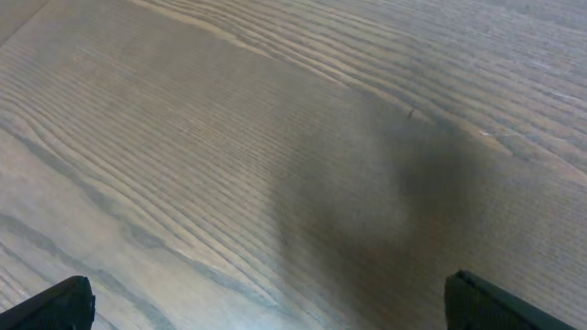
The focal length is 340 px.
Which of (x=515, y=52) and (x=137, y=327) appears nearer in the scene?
(x=137, y=327)

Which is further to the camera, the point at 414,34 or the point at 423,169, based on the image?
the point at 414,34

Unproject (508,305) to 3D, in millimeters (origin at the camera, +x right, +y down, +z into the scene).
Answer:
(45, 29, 73)

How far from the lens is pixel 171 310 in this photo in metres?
0.240

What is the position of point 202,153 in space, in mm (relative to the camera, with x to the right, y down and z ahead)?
(-78, -10, 289)

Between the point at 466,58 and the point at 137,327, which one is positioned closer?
the point at 137,327

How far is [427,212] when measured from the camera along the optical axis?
0.251 m

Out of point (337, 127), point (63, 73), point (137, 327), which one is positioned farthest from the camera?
point (63, 73)

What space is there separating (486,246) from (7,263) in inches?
14.42

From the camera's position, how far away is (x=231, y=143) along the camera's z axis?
0.290 m

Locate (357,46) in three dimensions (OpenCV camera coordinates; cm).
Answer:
(5.8, -10.8, 31.8)

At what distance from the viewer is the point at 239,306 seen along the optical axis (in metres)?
0.237

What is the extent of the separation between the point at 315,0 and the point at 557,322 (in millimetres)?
345

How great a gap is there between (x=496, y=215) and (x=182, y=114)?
0.868 feet

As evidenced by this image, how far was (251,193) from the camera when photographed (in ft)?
0.884

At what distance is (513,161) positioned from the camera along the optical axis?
0.854 feet

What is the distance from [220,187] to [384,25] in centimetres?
21.3

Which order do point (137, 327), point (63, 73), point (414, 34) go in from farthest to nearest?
1. point (63, 73)
2. point (414, 34)
3. point (137, 327)

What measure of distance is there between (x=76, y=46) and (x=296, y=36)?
23.6cm

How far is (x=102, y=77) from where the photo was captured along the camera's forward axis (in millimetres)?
335

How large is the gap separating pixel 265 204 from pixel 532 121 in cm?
21.7

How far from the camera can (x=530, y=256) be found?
0.233 m

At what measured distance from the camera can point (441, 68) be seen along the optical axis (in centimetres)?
29.9
